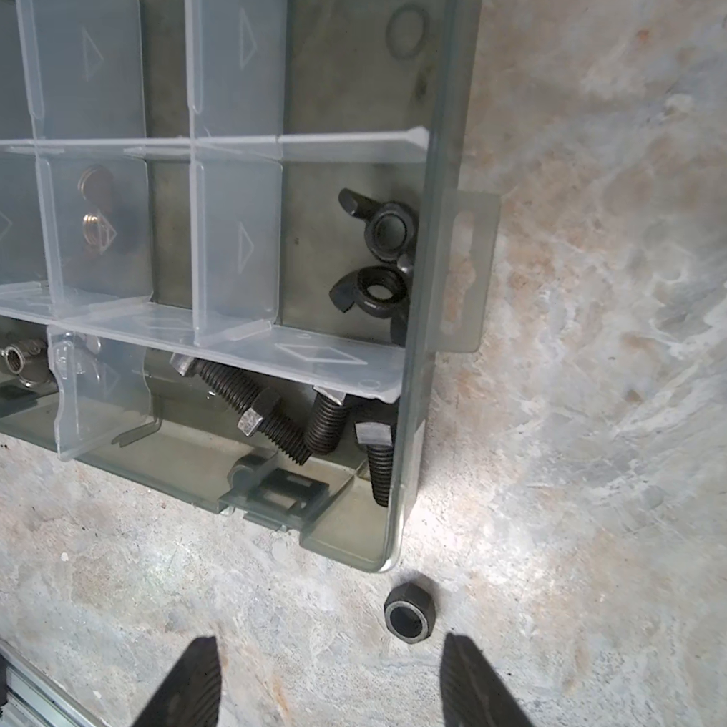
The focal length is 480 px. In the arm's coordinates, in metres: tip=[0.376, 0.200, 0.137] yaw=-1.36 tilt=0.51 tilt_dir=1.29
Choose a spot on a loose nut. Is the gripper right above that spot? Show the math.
Loose nut: pixel (408, 615)
Spot straight below the gripper: (451, 455)
Error right in the picture ≈ -0.014 m
Error up in the picture ≈ -0.073 m
Picture right, in the arm's axes = (cos(yaw), sin(yaw)) = (cos(-1.36), sin(-1.36)) = (0.209, -0.978)
Picture up, in the arm's axes = (-sin(yaw), cos(yaw)) = (0.978, 0.209)
Move = error right × picture right + error up × picture up = -0.014 × (0.209, -0.978) + (-0.073) × (0.978, 0.209) = (-0.074, -0.002) m
Goal = tip + move = (0.376, 0.200) + (-0.074, -0.002) = (0.302, 0.198) m
Length of the move = √((-0.074)² + (-0.002)²) = 0.074 m
Lined up (within 0.02 m)? 0.074 ≥ 0.02, so no
